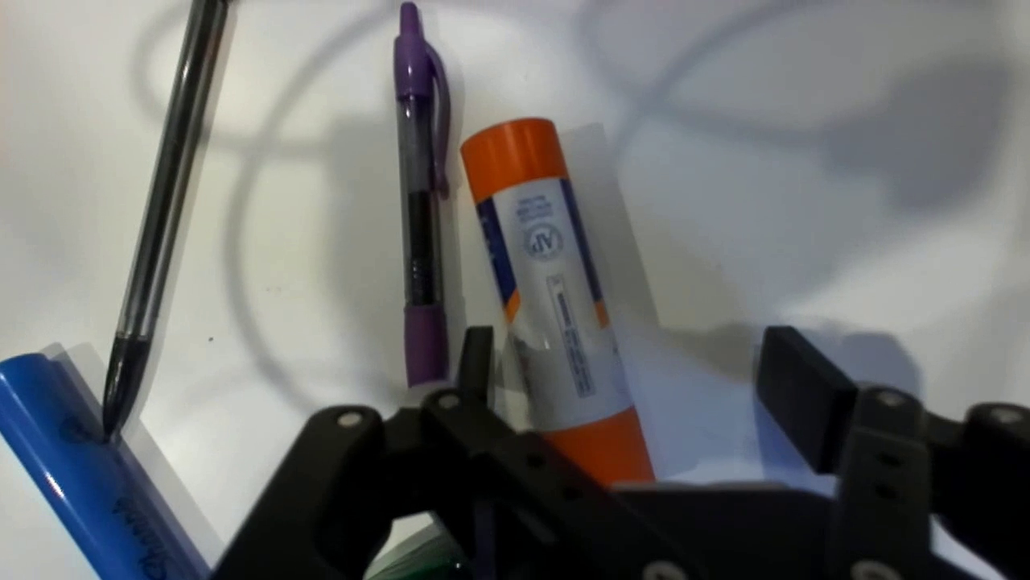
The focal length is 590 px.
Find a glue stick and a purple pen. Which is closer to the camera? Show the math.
Glue stick: pixel (545, 275), depth ≈ 14.5 cm
Purple pen: pixel (420, 81), depth ≈ 17.6 cm
Comparison: 14.5 < 17.6
Closer to the camera: glue stick
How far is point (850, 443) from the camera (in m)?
0.098
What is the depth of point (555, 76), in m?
0.187
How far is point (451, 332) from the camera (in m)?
0.183
